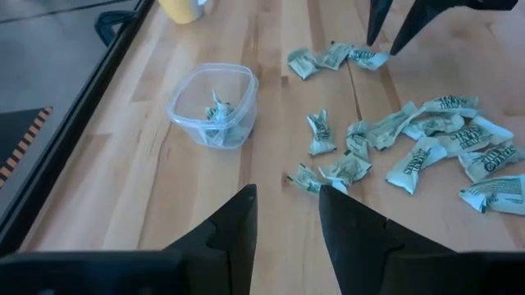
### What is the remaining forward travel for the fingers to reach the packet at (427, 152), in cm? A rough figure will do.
13 centimetres along the approach axis.

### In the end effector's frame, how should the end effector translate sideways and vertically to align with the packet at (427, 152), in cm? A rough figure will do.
The gripper should go 14 centimetres right and 3 centimetres down.

